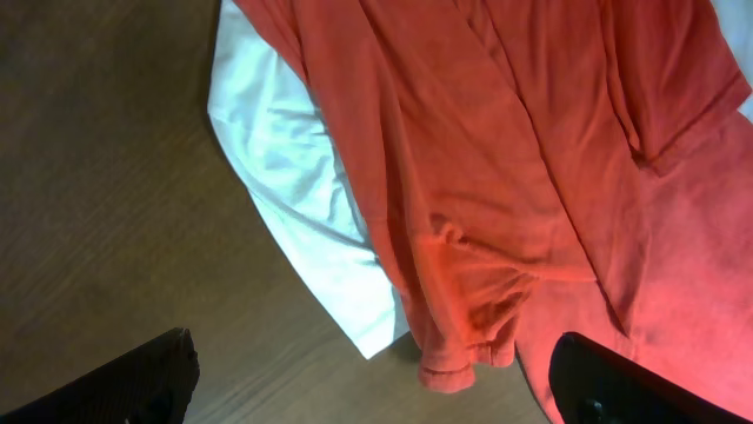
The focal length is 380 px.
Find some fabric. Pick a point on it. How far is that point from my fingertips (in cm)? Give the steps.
Where the fingertips would meet: pixel (372, 351), depth ≈ 9.5 cm
Fabric: pixel (273, 137), depth ≈ 26.2 cm
Forward = object depth - fingertip depth = 26.2 - 9.5 = 16.7 cm
Right of the fingertips ≈ -6.8 cm
Down from the fingertips ≈ -8.5 cm
Straight-line distance = √(forward² + right² + down²) = √(16.7² + (-6.8)² + (-8.5)²) = 19.9 cm
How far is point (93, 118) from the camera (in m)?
0.268
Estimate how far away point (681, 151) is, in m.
0.252
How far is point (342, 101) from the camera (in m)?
0.246
